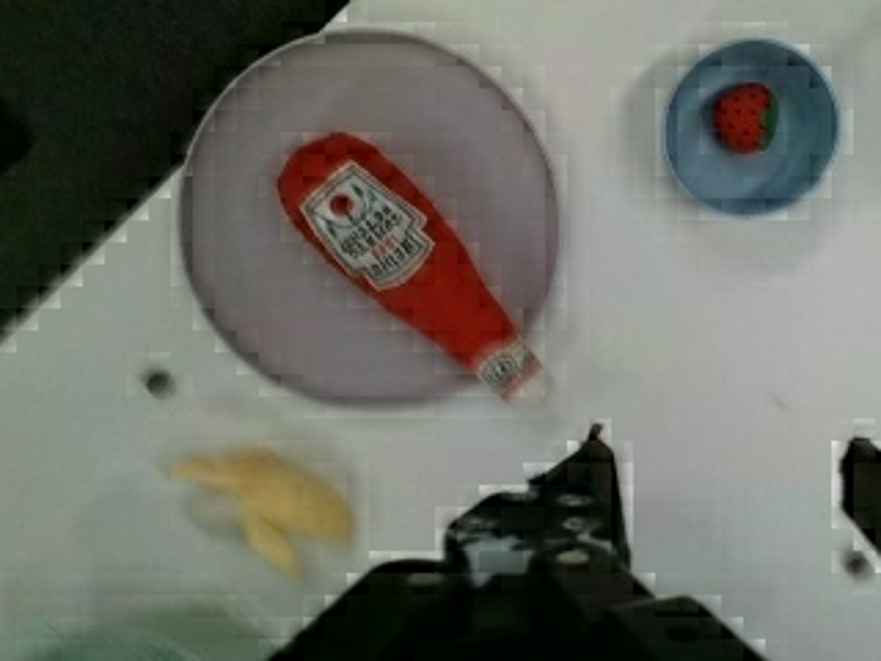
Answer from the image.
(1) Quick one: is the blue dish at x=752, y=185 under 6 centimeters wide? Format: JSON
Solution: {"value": false}
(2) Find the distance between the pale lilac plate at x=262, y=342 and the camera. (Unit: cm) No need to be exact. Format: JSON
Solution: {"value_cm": 54}
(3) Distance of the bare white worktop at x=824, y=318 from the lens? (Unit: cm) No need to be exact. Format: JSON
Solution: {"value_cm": 57}
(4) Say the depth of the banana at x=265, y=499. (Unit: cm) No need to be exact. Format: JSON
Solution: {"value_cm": 55}
